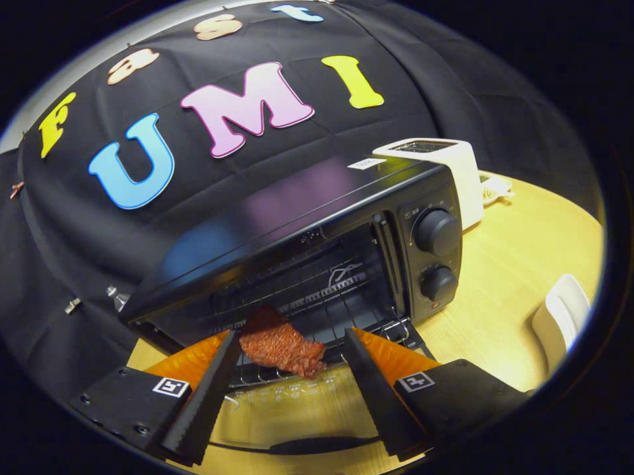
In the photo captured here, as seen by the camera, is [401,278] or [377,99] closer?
[401,278]

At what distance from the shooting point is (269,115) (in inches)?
21.63

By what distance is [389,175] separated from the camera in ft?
0.481

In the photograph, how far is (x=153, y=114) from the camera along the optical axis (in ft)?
1.384

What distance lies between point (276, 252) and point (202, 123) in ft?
2.088

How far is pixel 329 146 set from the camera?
633mm

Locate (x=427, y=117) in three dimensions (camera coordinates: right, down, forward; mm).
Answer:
(505, -596, 708)

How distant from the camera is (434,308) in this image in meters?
0.196

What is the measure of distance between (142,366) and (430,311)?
57.3cm

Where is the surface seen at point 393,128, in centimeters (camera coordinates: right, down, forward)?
(30.1, -46.5, 67.5)

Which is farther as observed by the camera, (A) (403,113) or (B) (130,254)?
(A) (403,113)

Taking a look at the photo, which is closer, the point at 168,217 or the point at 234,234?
the point at 234,234

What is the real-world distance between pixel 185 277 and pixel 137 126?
2.319ft

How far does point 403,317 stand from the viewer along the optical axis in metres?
0.197

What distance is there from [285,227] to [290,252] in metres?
0.021

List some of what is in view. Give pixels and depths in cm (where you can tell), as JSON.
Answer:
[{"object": "wire rack", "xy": [321, 310]}, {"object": "food", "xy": [281, 344]}, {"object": "wooden table", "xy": [512, 277]}, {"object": "glass door", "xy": [281, 410]}, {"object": "white toaster", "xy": [468, 187]}, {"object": "open toaster oven", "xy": [314, 245], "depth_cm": 12.5}]

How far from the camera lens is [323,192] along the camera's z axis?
17.0cm

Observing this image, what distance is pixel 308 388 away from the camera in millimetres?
184
